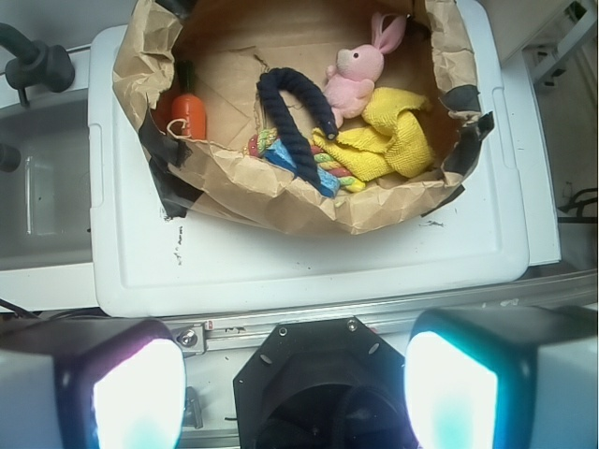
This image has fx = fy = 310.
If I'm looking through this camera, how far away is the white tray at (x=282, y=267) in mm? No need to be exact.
About 286 mm from the camera.

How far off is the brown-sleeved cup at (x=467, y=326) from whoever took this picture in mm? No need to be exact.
I can't find the brown-sleeved cup in this picture.

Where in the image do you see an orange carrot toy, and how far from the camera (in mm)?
(x=189, y=114), 266 mm

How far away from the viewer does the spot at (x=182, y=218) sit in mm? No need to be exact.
It's 291 mm away.

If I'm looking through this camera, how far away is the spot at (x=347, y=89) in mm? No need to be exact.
Close to 263 mm.

